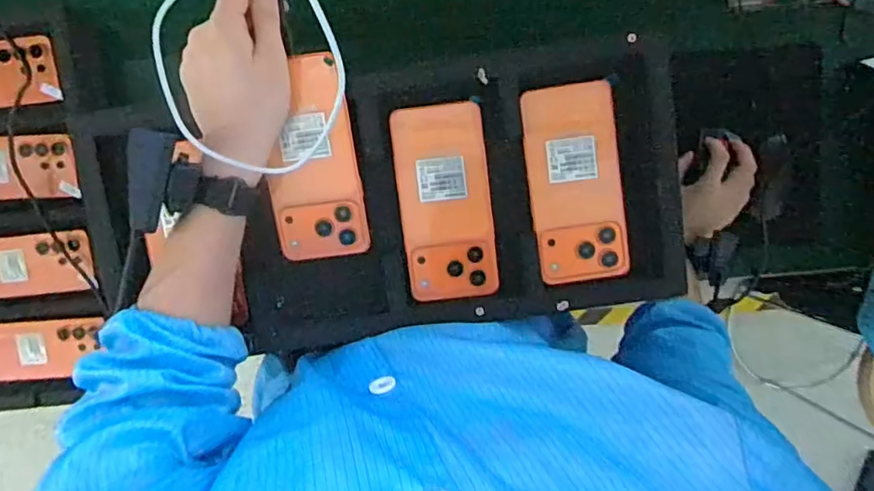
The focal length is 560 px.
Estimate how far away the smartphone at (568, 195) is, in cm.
46.1
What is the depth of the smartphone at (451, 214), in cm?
46.9
